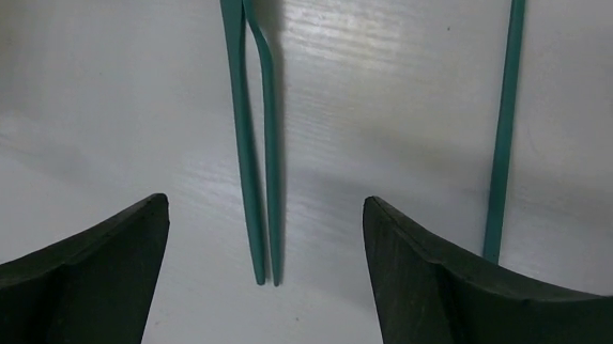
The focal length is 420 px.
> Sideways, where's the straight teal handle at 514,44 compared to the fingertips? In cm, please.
right by 9.7
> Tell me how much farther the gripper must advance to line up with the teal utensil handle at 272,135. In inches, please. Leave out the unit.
2.3
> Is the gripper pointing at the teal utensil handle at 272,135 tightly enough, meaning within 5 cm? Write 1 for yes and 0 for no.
1
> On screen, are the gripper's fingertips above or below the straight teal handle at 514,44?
below
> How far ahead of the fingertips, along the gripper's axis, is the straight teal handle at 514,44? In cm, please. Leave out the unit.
5.6
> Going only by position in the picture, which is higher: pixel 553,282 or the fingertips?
the fingertips
